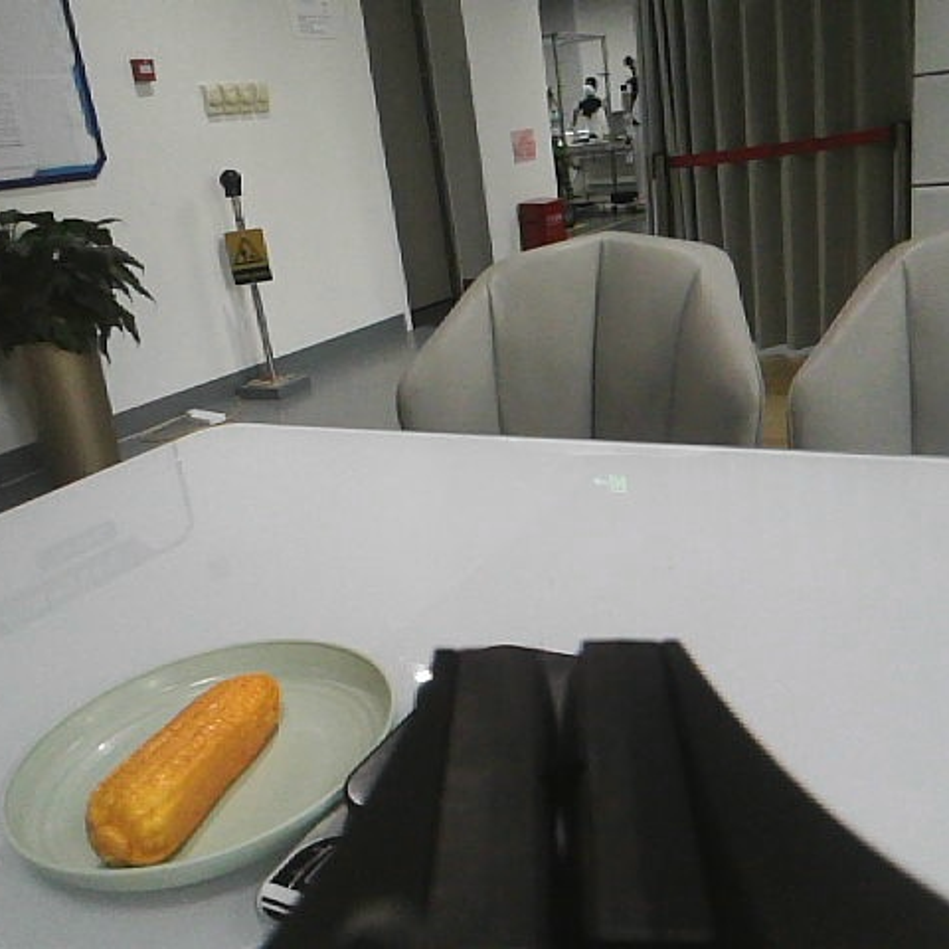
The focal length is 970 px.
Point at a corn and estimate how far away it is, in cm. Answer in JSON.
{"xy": [153, 801], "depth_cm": 45.1}
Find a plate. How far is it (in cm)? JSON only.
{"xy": [337, 696], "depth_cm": 57.0}
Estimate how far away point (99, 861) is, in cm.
46.3
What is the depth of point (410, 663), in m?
0.62
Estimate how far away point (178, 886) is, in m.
0.43
